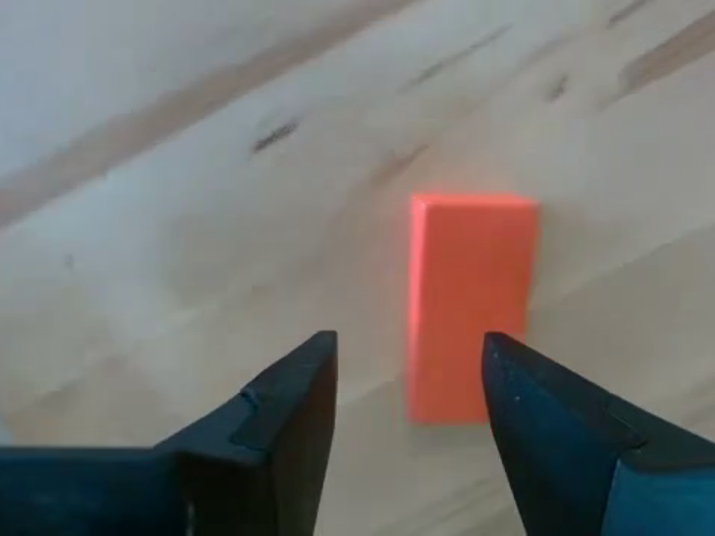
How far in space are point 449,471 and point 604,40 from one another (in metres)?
0.132

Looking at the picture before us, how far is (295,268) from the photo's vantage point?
13.4 cm

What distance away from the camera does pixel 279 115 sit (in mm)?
123

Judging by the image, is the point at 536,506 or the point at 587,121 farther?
the point at 587,121

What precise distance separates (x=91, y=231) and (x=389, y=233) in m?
0.079

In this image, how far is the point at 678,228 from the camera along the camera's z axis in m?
0.134

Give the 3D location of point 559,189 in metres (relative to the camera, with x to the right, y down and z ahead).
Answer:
(0.055, -0.021, 0.130)

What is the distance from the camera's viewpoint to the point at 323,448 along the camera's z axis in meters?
0.087

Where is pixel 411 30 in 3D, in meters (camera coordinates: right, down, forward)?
(0.013, -0.058, 0.118)

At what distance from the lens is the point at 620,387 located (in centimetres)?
14.7

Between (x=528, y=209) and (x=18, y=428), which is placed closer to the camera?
(x=528, y=209)

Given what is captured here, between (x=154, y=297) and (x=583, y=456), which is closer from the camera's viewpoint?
(x=583, y=456)

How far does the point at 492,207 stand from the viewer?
0.119 metres

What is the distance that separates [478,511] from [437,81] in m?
0.135

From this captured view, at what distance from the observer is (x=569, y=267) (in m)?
0.136

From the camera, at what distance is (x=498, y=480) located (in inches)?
6.10

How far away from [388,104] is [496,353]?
0.068 metres

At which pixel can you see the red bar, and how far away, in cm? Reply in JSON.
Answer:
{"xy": [472, 304], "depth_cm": 12.6}
